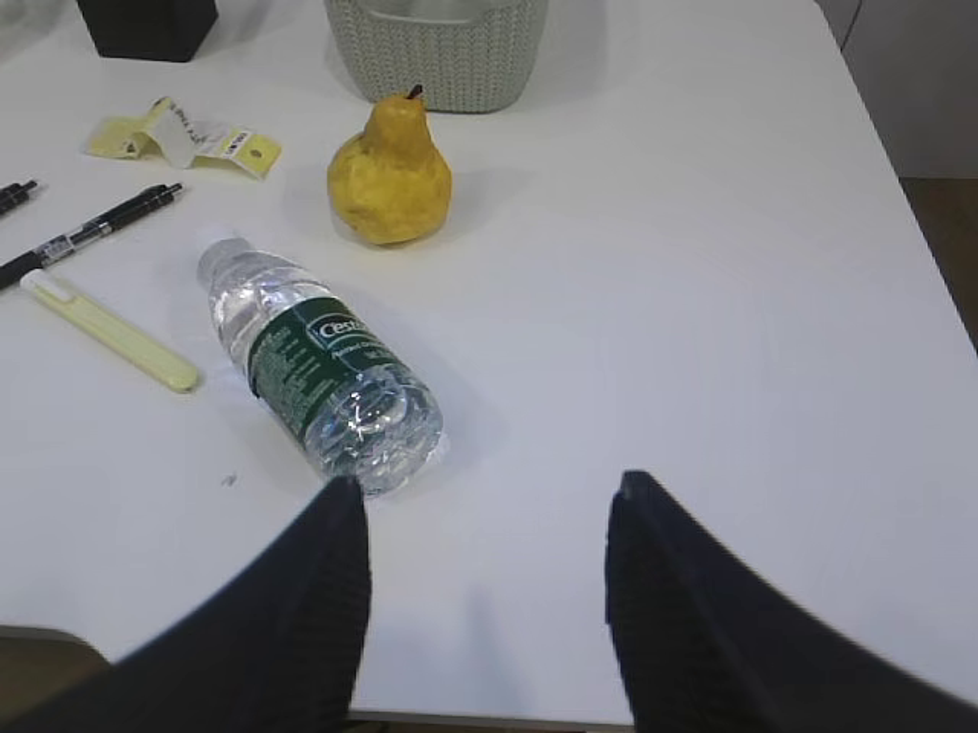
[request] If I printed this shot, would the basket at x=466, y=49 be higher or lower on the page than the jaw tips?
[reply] Higher.
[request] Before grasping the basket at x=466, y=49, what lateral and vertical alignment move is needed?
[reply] 0.1 inches left, 1.6 inches up.
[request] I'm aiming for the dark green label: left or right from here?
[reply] Left.
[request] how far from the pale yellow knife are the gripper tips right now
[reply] 13.1 inches.
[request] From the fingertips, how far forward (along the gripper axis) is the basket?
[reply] 16.8 inches.
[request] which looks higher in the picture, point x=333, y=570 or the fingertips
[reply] The fingertips.
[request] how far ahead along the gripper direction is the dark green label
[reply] 8.3 inches.
